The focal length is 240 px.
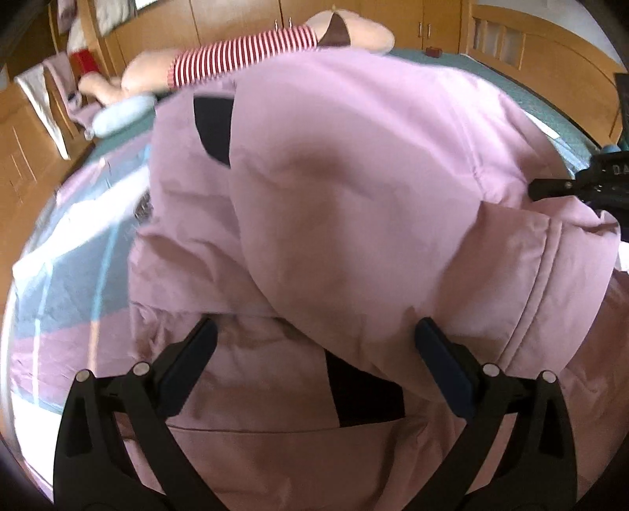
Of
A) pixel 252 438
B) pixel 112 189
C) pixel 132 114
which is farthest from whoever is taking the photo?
pixel 132 114

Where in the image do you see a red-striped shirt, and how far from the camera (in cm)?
(244, 59), 60.0 cm

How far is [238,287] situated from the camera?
5.35 inches

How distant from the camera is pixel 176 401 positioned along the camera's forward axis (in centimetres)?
6.2

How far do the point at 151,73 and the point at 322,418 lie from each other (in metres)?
0.97

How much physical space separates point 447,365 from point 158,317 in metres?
0.16

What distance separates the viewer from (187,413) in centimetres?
9.4

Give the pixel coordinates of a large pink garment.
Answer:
[354,177]

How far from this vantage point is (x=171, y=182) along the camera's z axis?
16.1 centimetres

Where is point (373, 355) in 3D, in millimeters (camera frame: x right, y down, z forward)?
(29, 51, 108)

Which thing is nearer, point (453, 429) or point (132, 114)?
point (453, 429)

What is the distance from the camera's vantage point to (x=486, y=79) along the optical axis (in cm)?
61.3

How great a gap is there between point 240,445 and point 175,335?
7.7 centimetres

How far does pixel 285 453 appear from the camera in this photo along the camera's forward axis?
0.272ft

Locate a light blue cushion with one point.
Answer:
[117, 116]

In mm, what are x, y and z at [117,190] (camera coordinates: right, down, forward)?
(-313, -96, 279)

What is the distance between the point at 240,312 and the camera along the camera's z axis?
137 mm

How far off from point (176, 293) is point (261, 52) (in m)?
0.84

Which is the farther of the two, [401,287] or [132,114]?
[132,114]

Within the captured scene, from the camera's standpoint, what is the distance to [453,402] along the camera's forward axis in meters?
0.06
